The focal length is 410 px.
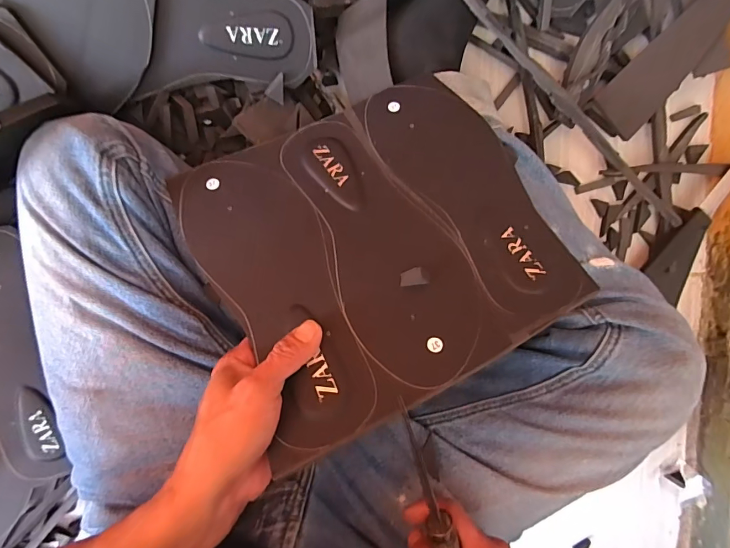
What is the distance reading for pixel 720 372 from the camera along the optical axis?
531 mm

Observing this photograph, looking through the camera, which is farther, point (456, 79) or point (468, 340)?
point (456, 79)

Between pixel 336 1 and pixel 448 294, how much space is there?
0.298 m

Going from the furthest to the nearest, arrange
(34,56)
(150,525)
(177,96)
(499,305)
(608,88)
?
(608,88) → (177,96) → (34,56) → (499,305) → (150,525)

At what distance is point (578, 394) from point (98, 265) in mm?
401

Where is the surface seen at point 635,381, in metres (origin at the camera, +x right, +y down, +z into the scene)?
(0.218, 0.086, 0.329)

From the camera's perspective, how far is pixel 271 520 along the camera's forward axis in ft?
1.035

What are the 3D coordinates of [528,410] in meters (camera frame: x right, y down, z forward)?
(0.142, 0.118, 0.355)

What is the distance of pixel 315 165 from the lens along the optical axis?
1.153 feet

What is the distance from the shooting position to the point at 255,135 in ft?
1.268

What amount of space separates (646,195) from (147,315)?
566mm

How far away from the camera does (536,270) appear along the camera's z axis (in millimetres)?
301

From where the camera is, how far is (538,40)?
469mm

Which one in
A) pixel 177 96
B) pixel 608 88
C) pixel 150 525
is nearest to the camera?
pixel 150 525

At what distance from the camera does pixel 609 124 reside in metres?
0.475

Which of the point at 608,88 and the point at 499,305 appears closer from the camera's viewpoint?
the point at 499,305

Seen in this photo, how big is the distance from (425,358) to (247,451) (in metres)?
0.124

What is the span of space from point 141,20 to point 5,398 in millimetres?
369

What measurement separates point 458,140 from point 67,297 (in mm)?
343

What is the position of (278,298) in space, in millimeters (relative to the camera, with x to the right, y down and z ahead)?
(-63, 18, 296)

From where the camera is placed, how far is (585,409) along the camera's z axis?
1.115 feet

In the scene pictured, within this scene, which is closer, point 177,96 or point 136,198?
point 136,198

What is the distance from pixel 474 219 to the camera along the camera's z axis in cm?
32.9
